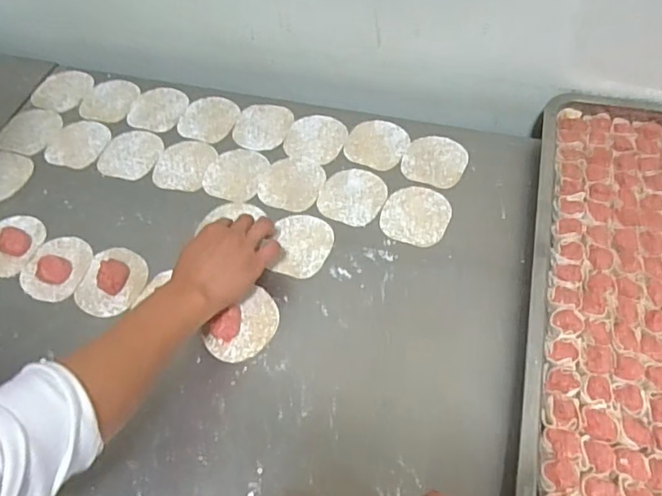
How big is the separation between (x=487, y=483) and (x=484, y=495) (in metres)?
0.011

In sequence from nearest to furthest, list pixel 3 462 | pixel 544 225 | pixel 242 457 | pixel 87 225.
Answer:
pixel 3 462 → pixel 242 457 → pixel 544 225 → pixel 87 225

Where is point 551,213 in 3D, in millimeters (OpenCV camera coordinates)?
(247, -39, 591)

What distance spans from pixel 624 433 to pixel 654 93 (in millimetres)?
414

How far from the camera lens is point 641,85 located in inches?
24.92

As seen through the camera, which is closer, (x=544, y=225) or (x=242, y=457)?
(x=242, y=457)

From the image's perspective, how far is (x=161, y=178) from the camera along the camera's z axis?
0.699 metres

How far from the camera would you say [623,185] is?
24.11 inches

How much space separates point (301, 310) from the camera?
58.8 cm

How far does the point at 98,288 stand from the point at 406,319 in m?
0.345

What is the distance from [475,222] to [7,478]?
1.661ft

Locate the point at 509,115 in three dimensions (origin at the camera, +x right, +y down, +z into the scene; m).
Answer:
(0.246, -0.183, 0.727)

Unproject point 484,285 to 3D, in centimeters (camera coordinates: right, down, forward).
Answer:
(16.9, 4.2, 58.5)

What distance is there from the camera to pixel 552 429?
47.1 cm

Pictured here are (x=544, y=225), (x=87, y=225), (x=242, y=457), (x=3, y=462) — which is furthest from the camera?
(x=87, y=225)

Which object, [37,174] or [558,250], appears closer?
[558,250]

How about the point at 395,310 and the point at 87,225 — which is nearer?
the point at 395,310

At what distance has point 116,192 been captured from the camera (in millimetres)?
691

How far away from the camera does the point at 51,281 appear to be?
0.615 m

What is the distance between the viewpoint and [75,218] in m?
0.677

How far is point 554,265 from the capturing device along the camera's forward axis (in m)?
0.563

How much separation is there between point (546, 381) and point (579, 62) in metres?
0.389

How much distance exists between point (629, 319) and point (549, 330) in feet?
0.262
